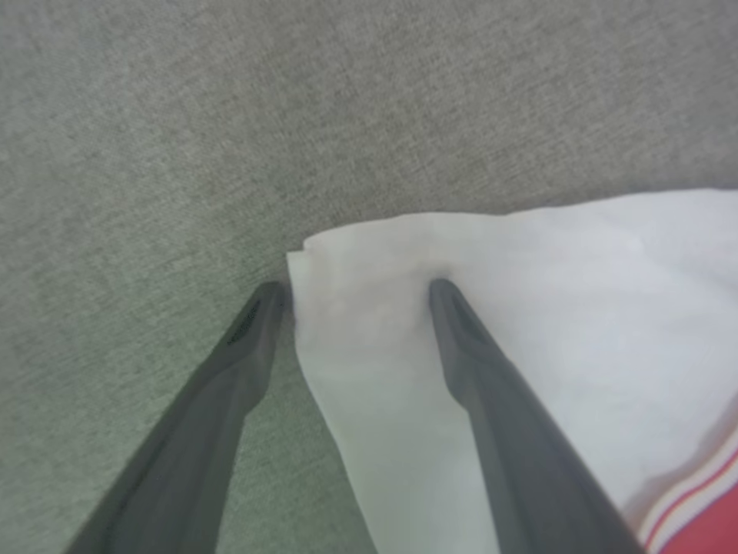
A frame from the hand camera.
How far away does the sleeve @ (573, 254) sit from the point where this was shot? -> 97mm
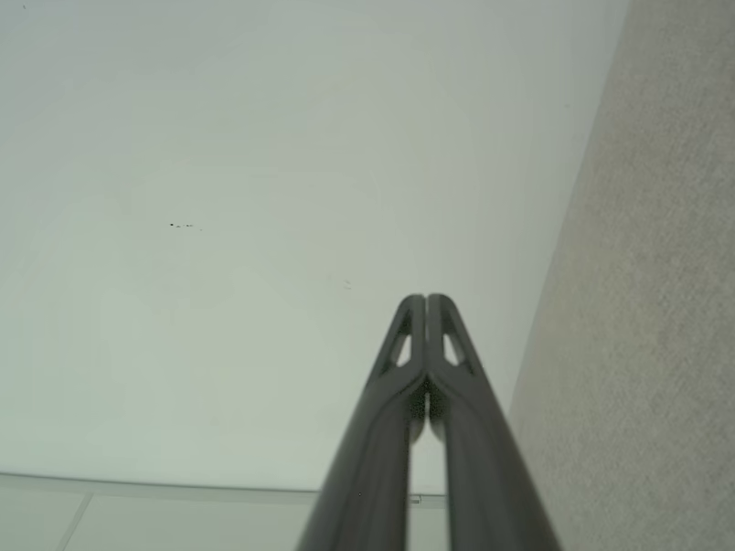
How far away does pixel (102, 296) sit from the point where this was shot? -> 601mm
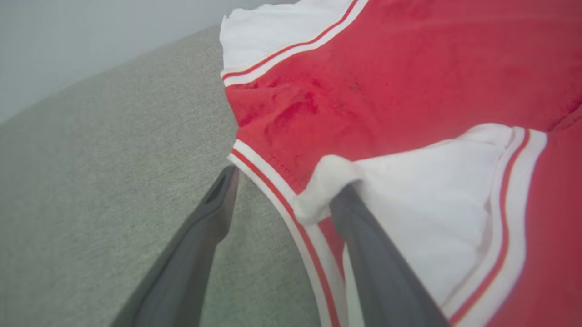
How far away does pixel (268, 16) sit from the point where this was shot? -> 241mm
